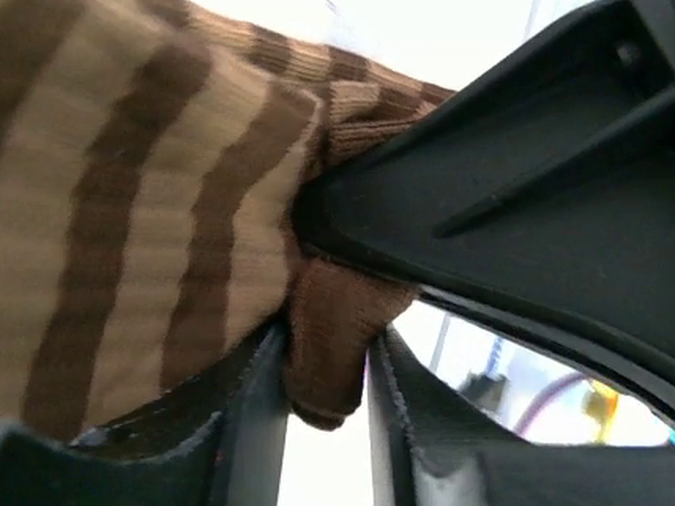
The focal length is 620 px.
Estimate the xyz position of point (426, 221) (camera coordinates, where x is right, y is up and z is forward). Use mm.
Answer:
(17, 6, 121)

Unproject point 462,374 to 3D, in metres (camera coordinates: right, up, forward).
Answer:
(0.061, -0.058, 0.296)

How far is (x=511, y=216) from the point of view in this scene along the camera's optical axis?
112 mm

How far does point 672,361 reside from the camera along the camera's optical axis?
0.088 m

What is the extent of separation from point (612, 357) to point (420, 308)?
132mm

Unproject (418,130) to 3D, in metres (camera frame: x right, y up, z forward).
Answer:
(0.017, 0.025, 0.126)

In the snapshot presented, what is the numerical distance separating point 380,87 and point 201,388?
0.080 m

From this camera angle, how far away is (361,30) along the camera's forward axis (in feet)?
0.470

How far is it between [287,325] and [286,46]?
0.191 ft

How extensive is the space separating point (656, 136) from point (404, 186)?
1.86 inches

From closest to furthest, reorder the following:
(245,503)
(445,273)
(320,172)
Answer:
(245,503) < (445,273) < (320,172)

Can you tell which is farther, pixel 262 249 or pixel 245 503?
pixel 262 249

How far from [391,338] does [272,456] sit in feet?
0.108

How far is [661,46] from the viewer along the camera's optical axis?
3.81 inches

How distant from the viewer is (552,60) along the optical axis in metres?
0.113

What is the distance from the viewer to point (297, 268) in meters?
0.138

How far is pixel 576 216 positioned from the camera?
10.7 cm

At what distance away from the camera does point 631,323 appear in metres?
0.097

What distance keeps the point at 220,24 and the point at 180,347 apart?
60mm

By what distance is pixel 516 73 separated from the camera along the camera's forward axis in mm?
115

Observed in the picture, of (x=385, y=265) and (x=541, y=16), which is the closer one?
(x=385, y=265)

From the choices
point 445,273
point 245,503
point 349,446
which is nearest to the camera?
point 245,503
